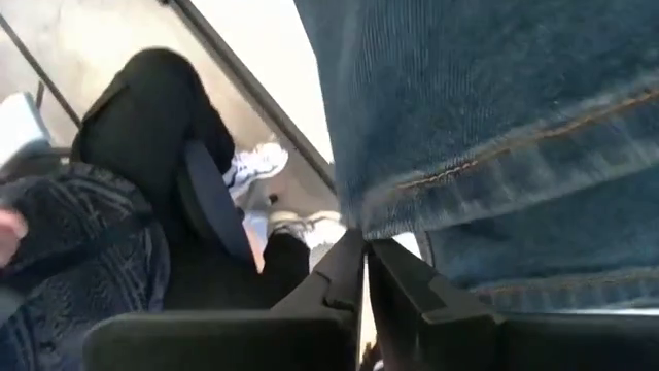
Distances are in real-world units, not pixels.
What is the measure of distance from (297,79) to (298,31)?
0.031m

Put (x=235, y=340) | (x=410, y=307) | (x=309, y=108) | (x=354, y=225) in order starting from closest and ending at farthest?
(x=235, y=340), (x=410, y=307), (x=354, y=225), (x=309, y=108)

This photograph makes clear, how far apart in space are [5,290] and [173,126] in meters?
0.395

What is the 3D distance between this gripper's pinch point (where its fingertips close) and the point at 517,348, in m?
0.076

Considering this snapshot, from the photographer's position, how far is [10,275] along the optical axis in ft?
1.536

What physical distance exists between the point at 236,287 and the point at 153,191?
10.61 inches

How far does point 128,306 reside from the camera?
57.8 cm

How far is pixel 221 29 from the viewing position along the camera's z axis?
0.251 meters

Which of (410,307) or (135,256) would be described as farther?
(135,256)

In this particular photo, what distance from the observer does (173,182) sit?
72.3 centimetres

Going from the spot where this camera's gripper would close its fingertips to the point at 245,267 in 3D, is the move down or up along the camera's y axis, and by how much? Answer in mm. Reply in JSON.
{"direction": "down", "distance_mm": 142}

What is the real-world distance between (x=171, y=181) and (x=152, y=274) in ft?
0.665

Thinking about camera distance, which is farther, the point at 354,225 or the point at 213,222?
the point at 213,222

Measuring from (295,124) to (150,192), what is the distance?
56.5 cm

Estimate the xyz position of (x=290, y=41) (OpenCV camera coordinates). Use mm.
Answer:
(-27, -98, 223)

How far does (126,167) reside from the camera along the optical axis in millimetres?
663

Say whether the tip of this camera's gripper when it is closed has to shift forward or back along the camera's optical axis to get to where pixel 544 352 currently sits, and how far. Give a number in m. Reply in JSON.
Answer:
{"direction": "back", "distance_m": 0.075}

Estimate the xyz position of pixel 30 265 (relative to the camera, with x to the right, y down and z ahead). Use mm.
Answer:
(-445, 116, 487)

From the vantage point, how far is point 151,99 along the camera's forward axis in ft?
2.288

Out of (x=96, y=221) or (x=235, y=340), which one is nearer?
(x=235, y=340)

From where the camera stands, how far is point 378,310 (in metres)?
0.088

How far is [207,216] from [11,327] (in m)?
0.343

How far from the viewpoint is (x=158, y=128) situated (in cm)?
69.9

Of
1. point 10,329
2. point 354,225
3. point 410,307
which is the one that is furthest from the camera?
point 10,329

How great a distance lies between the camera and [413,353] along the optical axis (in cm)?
6.3

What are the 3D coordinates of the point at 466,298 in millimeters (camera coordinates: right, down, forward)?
(26, 21, 63)

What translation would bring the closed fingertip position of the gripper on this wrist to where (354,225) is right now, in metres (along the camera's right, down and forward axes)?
(-0.003, -0.007, -0.006)
